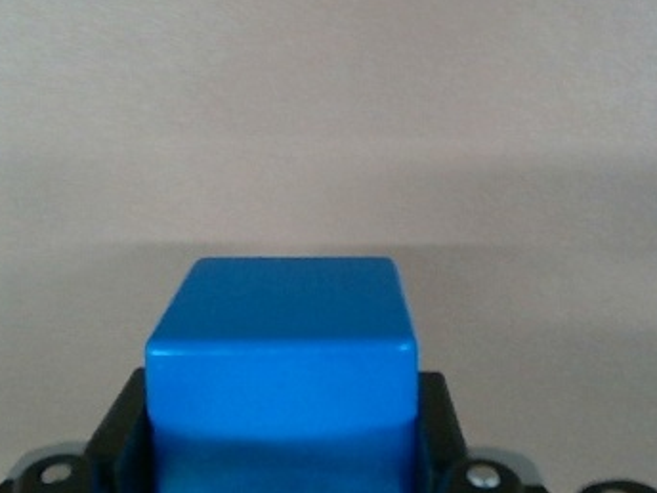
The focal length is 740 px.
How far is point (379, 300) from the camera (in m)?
0.151
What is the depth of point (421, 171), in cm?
23.7
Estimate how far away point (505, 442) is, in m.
0.242
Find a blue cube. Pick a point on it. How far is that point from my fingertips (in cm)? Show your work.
Where the fingertips would meet: at (294, 413), depth ≈ 16.4 cm
Blue cube: at (283, 417), depth ≈ 13.0 cm
Ahead = object depth - fingertip depth = 13.0 - 16.4 = -3.4 cm
Right of the fingertips ≈ 0.0 cm
Down from the fingertips ≈ -1.1 cm
Distance = √(ahead² + right² + down²) = √((-3.4)² + 0.0² + (-1.1)²) = 3.6 cm
